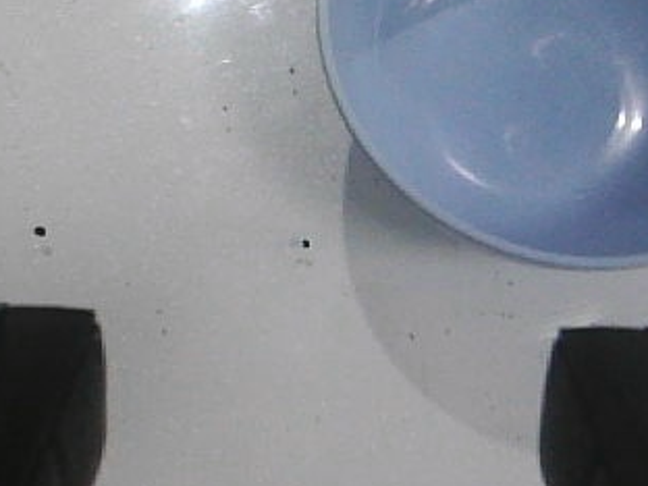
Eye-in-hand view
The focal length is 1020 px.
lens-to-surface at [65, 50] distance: 32.2 cm
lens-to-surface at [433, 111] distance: 31.5 cm
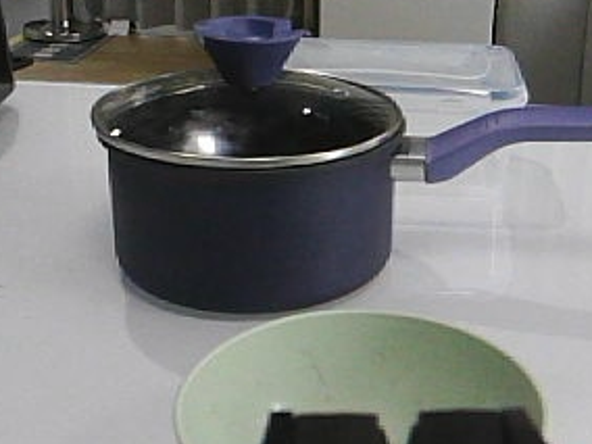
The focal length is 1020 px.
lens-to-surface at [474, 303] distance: 56.5 cm
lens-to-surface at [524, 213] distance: 68.3 cm
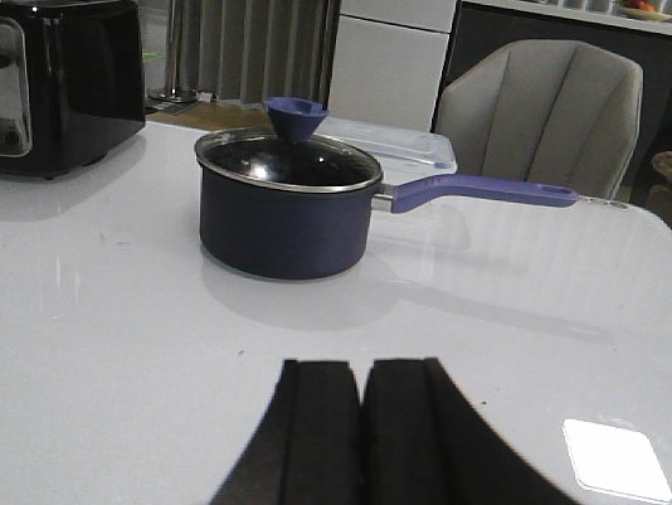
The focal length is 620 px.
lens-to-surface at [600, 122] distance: 146.3 cm
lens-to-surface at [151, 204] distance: 65.3 cm
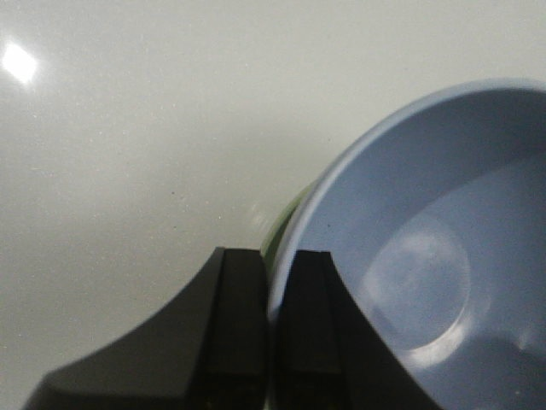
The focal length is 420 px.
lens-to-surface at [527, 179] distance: 15.2 cm
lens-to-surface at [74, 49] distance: 22.2 cm
